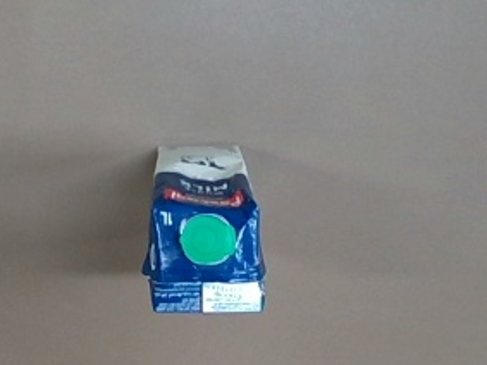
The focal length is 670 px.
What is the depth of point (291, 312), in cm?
64.0
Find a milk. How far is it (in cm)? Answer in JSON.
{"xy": [205, 250], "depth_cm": 42.2}
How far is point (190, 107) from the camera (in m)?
0.614
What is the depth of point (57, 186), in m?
0.621
